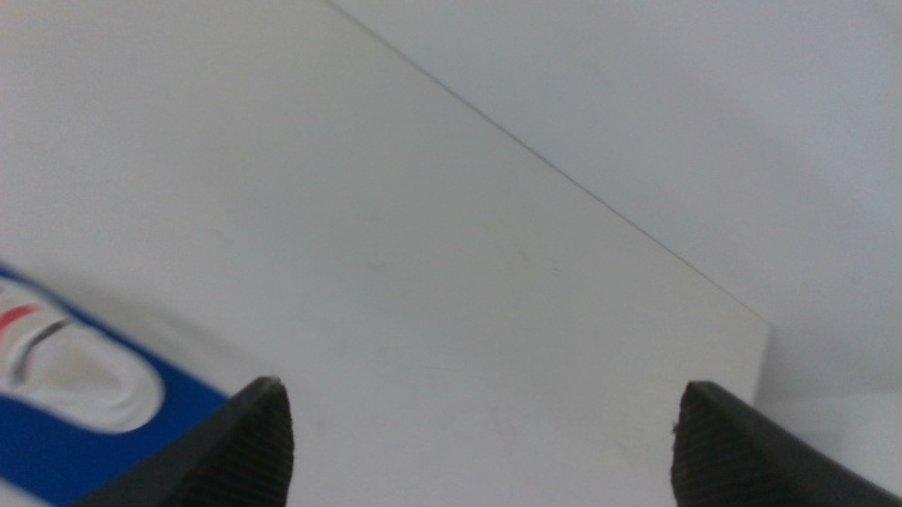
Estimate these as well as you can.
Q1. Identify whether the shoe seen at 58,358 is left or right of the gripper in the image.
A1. Left.

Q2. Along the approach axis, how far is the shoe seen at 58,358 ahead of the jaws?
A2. 8.6 in.

